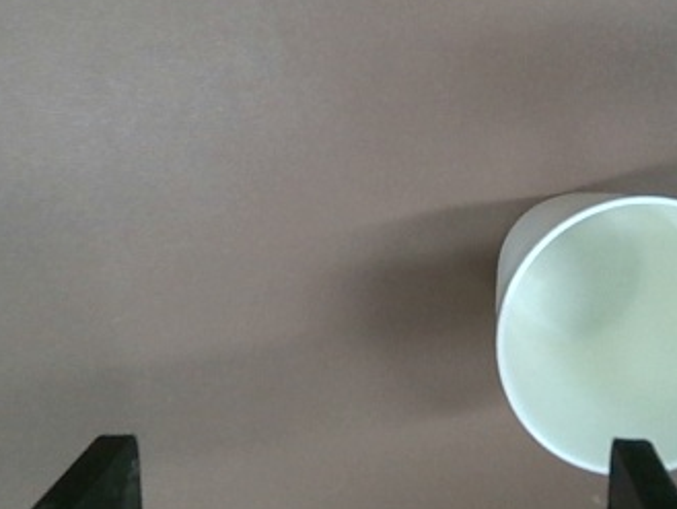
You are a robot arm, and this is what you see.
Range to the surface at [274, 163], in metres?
0.291
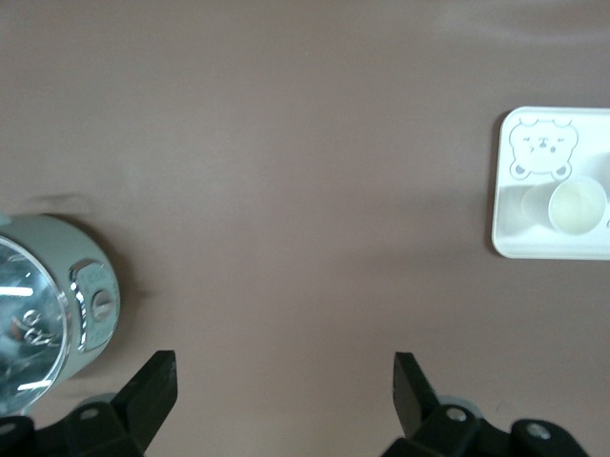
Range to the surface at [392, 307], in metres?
0.575
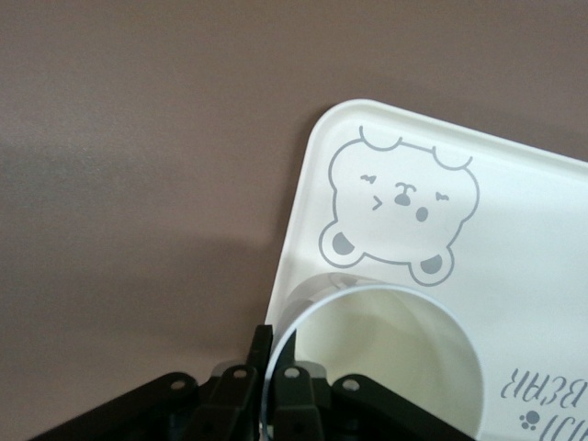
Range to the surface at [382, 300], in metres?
0.210
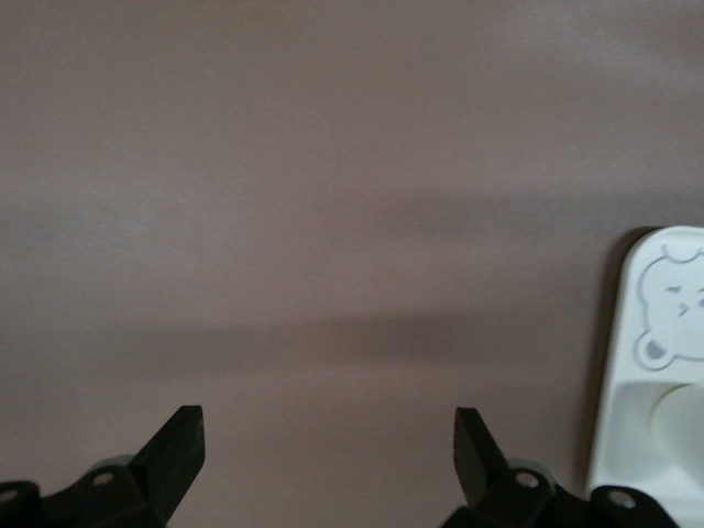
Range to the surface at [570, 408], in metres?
0.307
